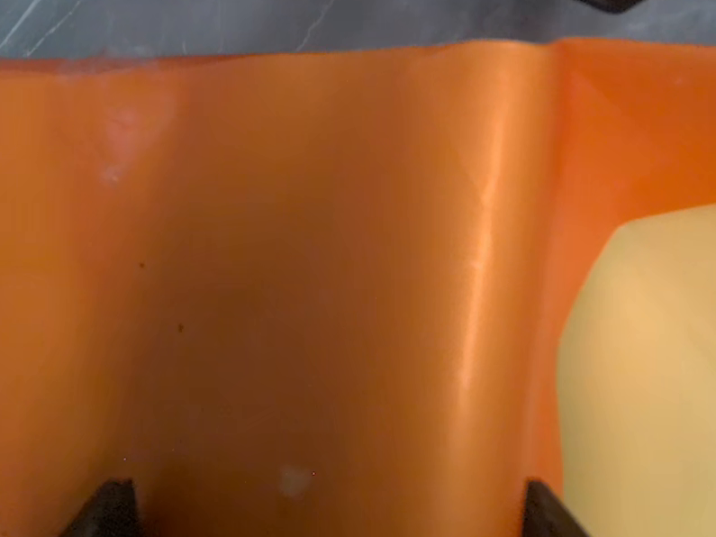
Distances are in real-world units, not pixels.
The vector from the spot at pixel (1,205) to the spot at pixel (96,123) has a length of 2.7 centimeters.
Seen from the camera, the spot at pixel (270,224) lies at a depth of 8.6 centimeters.
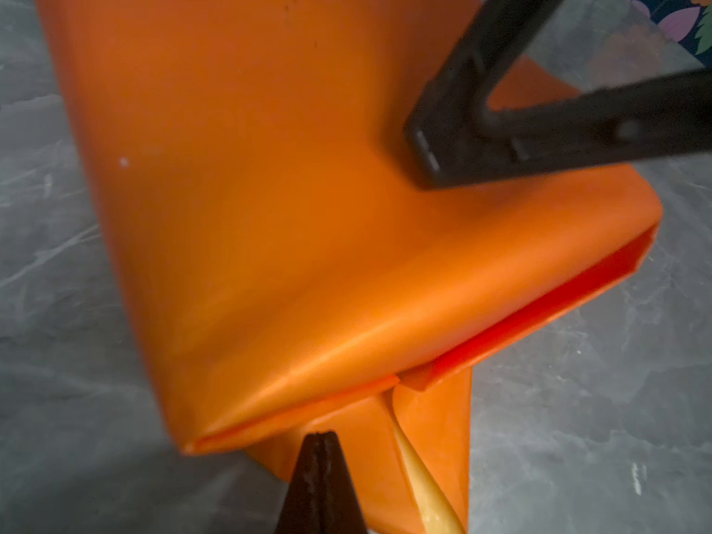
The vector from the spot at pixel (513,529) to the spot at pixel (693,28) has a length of 61.7 centimeters.
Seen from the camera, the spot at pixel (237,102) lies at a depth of 6.2 centimeters.
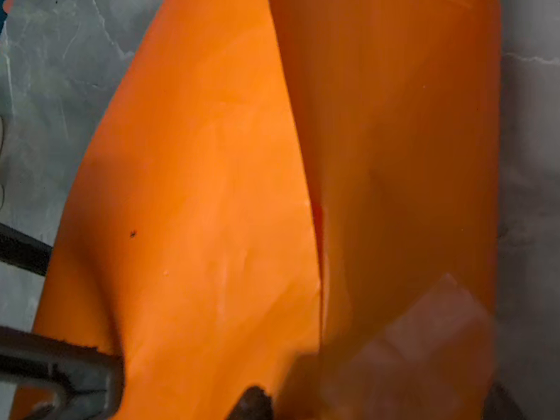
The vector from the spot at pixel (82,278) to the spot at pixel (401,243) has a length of 11.2 centimeters.
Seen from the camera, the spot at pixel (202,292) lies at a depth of 12.5 centimeters.
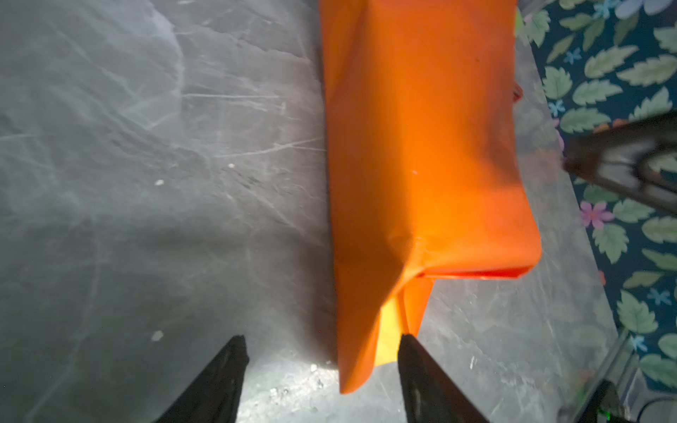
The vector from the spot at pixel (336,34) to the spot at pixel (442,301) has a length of 22.8 centimeters.
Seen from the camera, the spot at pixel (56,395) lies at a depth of 9.6 centimeters.
